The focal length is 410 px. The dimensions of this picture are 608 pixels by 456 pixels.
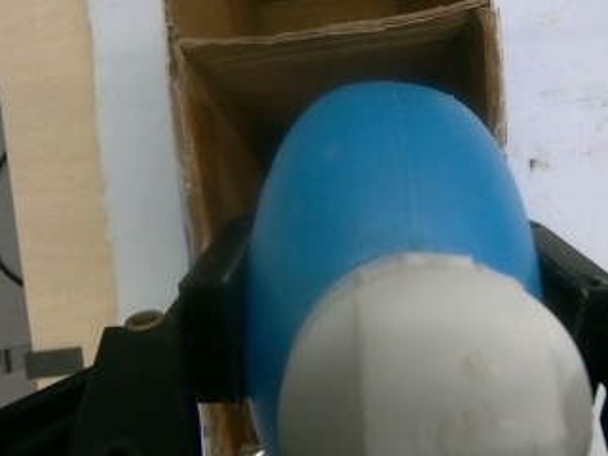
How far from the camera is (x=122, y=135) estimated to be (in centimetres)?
31.4

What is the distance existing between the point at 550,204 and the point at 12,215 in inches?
47.68

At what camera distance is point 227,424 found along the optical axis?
0.471ft

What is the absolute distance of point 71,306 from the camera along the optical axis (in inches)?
13.15

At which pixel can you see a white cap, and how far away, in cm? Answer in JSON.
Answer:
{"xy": [430, 361], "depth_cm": 5.0}

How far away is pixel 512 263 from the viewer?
2.88 inches

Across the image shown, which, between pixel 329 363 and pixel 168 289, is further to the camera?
pixel 168 289

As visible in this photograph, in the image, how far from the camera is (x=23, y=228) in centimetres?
34.0

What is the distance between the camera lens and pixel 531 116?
27.1 centimetres

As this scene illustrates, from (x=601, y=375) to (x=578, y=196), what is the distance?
9.56 inches

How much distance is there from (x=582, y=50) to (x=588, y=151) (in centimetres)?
7.0

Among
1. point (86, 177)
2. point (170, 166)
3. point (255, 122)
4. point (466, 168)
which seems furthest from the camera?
point (86, 177)

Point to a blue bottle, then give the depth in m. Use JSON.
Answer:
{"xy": [394, 219], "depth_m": 0.069}

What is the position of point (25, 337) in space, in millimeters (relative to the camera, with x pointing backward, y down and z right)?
(-1093, 274, -694)

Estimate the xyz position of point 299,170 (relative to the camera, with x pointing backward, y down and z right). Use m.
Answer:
(-0.083, -0.012, -0.001)

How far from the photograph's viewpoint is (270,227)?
3.22 inches

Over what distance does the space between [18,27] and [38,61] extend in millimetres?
31

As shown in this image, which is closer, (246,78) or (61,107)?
(246,78)

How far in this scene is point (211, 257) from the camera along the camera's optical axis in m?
0.086
